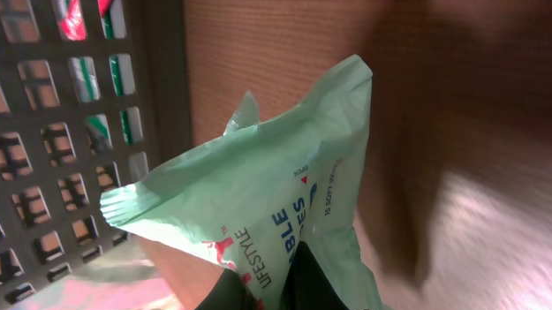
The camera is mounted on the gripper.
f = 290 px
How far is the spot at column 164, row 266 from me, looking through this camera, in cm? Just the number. 49.4
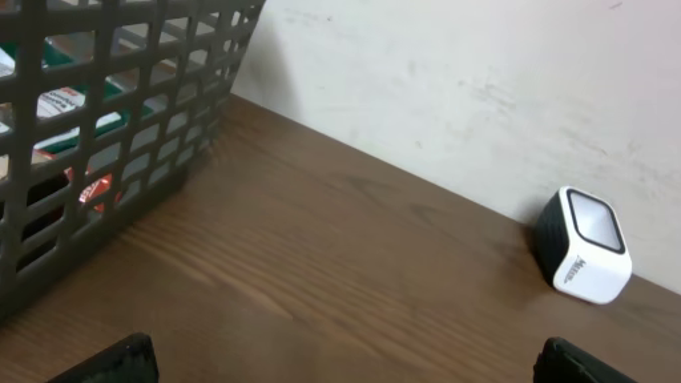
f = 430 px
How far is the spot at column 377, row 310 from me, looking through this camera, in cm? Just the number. 35.8
